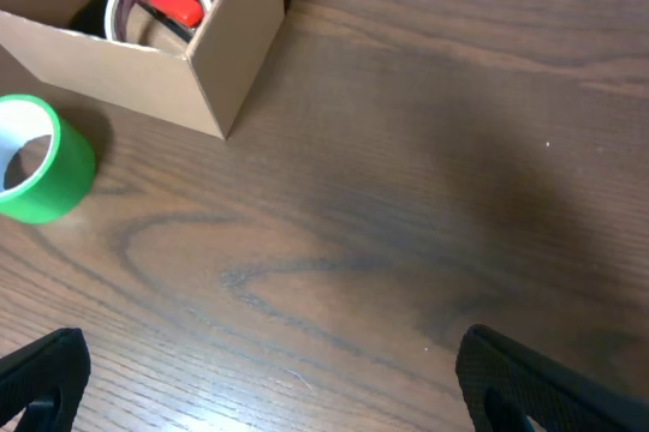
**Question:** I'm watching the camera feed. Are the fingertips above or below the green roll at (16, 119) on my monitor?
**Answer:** The fingertips appear below the green roll at (16, 119) in the photo.

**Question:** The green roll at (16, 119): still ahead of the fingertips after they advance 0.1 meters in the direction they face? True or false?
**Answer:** True.

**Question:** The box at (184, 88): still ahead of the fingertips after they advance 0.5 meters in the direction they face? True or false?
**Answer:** False.

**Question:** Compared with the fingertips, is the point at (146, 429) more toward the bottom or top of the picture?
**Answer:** The point at (146, 429) is closer to the bottom edge than the fingertips.

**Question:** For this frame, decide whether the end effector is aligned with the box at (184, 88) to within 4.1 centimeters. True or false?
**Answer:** False.

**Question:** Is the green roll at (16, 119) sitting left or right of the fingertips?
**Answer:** My answer: left.

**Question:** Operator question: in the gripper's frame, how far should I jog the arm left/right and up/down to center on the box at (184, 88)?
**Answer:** Move 0.059 meters to the left and 0.040 meters up.

